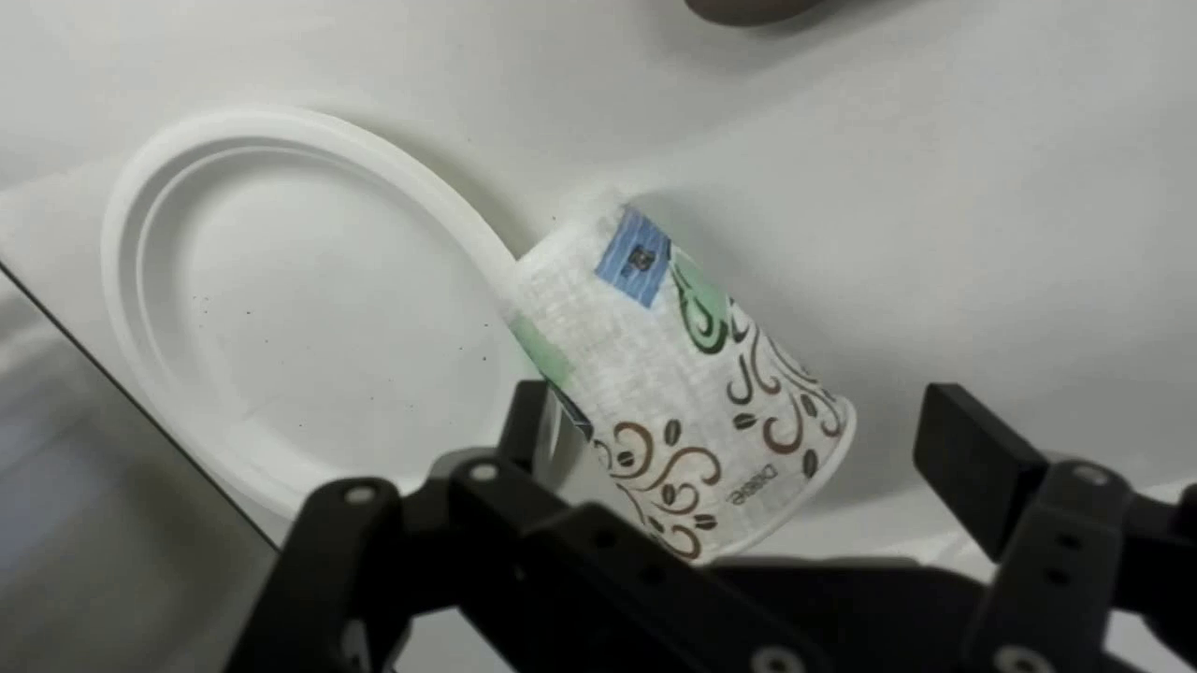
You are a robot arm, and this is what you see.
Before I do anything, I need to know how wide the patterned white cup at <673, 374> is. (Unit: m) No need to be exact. 0.07
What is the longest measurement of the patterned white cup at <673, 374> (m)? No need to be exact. 0.11
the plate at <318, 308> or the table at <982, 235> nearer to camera table
